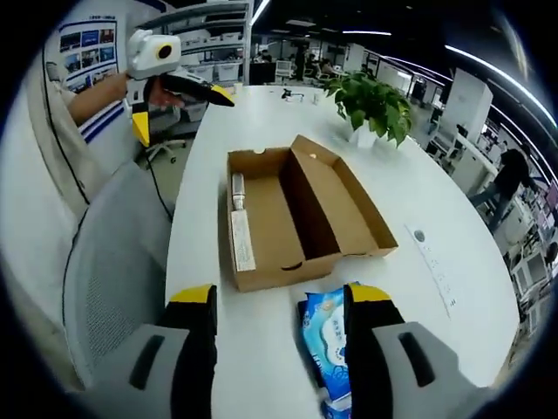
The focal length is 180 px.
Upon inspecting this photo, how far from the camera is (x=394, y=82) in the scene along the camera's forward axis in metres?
4.013

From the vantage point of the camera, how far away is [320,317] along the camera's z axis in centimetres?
22.9

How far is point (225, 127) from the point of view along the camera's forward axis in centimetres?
70.2

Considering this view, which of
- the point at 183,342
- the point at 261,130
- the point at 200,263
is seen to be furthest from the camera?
the point at 261,130

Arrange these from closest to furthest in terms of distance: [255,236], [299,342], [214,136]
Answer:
[299,342] → [255,236] → [214,136]

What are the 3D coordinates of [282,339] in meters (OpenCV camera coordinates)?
(0.005, 0.206, 0.231)

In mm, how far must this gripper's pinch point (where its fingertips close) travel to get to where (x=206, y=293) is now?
65

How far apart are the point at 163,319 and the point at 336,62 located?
6.981 meters

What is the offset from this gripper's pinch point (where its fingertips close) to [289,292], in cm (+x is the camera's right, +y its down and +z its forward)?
(0.5, 9.1, 15.9)

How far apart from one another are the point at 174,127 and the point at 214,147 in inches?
80.70

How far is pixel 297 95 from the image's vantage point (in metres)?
1.058

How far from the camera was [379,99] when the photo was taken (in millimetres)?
476

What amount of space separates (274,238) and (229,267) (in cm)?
10.4

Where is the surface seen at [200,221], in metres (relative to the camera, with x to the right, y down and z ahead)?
(-0.171, 0.032, 0.374)

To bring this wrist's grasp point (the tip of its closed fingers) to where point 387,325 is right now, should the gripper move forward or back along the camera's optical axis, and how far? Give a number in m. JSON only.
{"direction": "back", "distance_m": 0.072}

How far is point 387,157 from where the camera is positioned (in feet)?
2.130

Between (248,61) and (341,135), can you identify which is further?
(248,61)

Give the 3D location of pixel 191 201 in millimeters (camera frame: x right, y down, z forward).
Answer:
(-215, -13, 412)

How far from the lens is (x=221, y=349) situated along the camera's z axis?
0.208 meters

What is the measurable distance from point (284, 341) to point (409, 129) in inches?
31.95

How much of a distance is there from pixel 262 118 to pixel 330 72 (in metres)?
5.854

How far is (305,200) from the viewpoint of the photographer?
0.363 meters

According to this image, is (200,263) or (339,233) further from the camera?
(200,263)

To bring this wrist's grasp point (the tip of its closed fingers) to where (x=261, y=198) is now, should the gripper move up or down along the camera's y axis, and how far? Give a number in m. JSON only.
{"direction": "up", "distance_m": 0.074}

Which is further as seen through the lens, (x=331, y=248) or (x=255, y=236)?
(x=255, y=236)

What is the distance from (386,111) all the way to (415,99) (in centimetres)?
592.4

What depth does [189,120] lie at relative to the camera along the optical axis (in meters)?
2.143
